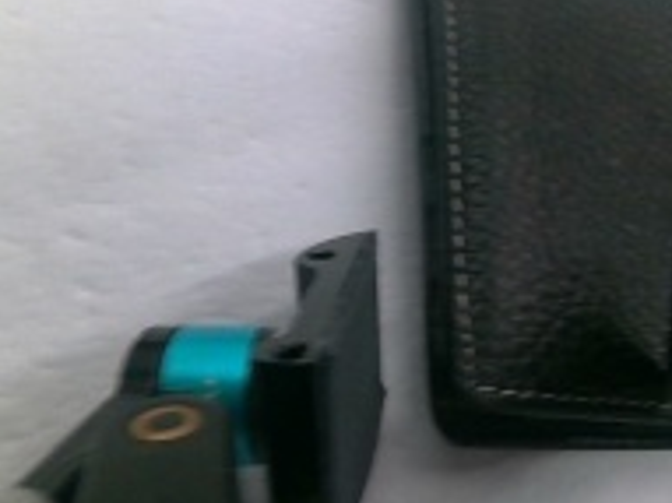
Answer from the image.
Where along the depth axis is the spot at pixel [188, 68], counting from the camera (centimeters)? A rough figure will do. Its depth is about 12 centimeters.
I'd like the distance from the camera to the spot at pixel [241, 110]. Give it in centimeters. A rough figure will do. Around 12 centimeters.
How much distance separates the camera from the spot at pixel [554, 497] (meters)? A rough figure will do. The depth is 0.11 meters.
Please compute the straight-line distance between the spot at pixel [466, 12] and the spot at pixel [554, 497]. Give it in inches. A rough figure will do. Looks like 3 inches.
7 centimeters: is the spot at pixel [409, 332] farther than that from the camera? yep
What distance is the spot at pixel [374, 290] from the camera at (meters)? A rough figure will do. That's 0.09 meters.
